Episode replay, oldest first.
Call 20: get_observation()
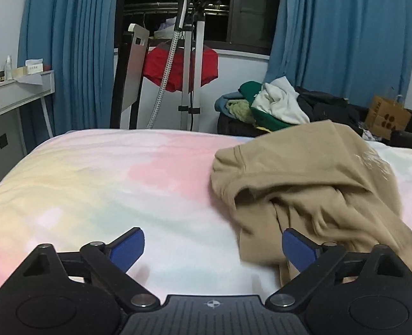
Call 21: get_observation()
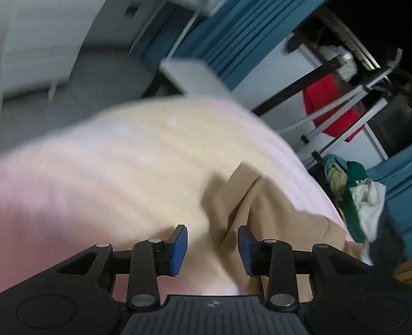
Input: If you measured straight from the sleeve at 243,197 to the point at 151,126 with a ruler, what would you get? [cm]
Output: About 12.4 cm
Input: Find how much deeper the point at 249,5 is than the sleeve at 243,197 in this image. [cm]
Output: About 106.2 cm
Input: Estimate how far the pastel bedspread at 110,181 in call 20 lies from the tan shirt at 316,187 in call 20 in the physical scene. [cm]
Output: About 27.6 cm
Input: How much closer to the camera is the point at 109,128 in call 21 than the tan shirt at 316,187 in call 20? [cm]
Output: 3.9 cm
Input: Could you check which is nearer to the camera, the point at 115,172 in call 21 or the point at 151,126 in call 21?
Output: The point at 115,172 in call 21
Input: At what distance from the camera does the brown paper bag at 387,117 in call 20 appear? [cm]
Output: About 132.0 cm
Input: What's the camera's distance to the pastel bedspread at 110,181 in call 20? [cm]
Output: About 32.3 cm
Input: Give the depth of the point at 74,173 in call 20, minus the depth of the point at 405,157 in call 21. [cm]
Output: -82.4 cm
